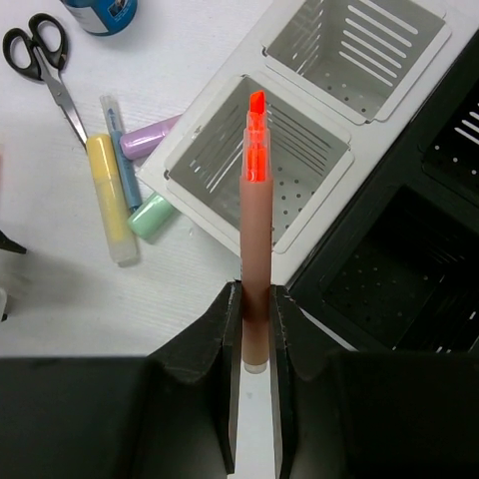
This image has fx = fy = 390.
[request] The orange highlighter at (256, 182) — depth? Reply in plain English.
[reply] I'd say 12.3cm.
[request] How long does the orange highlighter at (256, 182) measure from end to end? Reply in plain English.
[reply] Looks like 9.7cm.
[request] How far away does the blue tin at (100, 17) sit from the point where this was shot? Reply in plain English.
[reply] Somewhere near 36.1cm.
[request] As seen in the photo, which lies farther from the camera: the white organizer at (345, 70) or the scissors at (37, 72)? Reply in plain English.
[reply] I'd go with the scissors.
